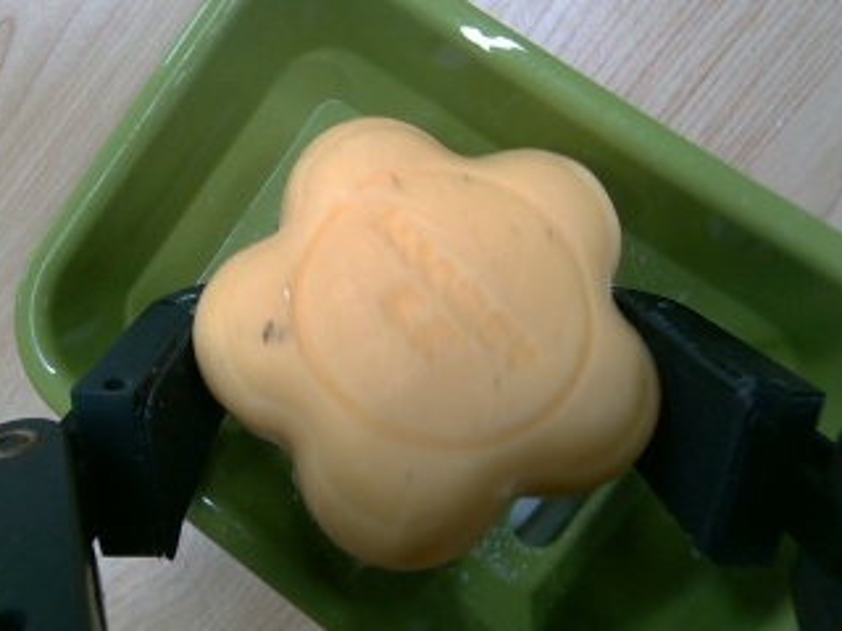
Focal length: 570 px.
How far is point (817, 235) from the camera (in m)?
0.08
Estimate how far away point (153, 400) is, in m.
0.06
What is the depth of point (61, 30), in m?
0.13
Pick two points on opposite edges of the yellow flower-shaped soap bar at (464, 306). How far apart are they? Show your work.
True span ≈ 5.0 cm
Endpoints: (241, 420), (616, 229)
Span in pixels = √((616 − 241)² + (420 − 229)²) = 421 px
